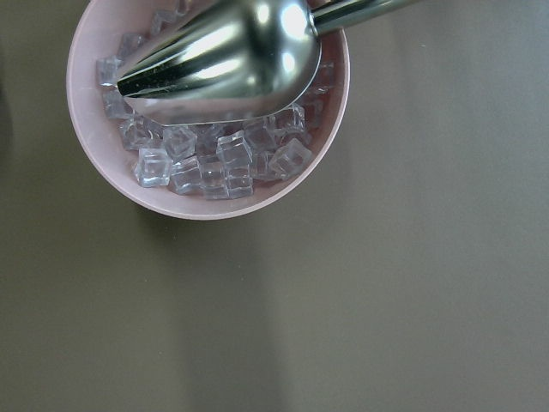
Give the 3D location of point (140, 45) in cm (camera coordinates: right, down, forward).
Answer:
(-10.7, -12.6, 31.5)

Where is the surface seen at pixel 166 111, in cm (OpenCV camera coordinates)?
(-8.4, -7.2, 30.5)

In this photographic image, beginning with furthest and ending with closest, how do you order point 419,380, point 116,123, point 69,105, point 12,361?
point 12,361 > point 419,380 > point 116,123 > point 69,105

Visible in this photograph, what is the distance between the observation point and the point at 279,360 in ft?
1.205

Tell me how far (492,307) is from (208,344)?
26.1 cm

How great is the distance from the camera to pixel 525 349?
1.153ft

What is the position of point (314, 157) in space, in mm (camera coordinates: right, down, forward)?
(28, -34, 283)

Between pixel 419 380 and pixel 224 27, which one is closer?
pixel 224 27

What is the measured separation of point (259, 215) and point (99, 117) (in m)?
0.159

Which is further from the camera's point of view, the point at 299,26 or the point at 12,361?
the point at 12,361

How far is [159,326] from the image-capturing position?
37.6 cm

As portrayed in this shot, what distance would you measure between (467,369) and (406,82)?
26.5 centimetres

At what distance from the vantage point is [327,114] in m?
0.314

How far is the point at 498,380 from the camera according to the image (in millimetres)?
352

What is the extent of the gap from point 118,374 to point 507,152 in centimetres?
41.5

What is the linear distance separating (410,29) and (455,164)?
0.131 meters

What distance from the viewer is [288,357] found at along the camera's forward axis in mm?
367

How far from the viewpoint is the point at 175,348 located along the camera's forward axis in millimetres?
375

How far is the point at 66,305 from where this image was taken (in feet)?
1.256

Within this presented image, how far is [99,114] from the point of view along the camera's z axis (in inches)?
12.39

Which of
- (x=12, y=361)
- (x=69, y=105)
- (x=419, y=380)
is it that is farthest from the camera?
(x=12, y=361)

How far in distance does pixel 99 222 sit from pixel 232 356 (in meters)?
0.181

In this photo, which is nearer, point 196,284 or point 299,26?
point 299,26
